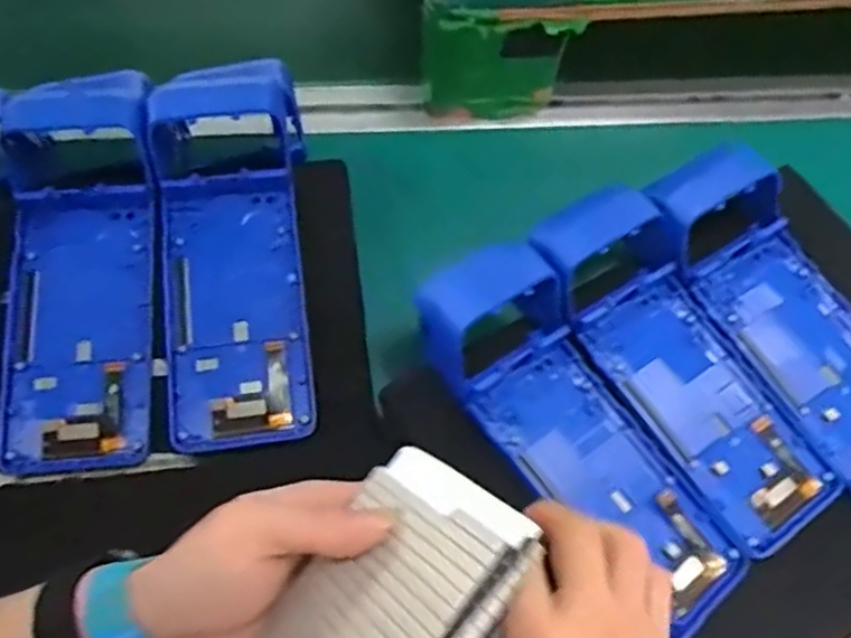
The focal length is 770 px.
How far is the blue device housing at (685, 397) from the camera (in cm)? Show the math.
Edge pixels: (567, 206), (789, 541)
Physical size: about 23.6 cm
Apparent size = sqrt((789 - 567)^2 + (541 - 206)^2) = 402 px
Depth = focal length * physical size / apparent size = 770 * 23.6 / 402 = 45.2 cm
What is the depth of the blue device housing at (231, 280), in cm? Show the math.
Edge pixels: (221, 66), (247, 447)
Physical size: about 22.9 cm
Apparent size = sqrt((247 - 221)^2 + (447 - 66)^2) = 382 px
Depth = focal length * physical size / apparent size = 770 * 22.9 / 382 = 46.2 cm
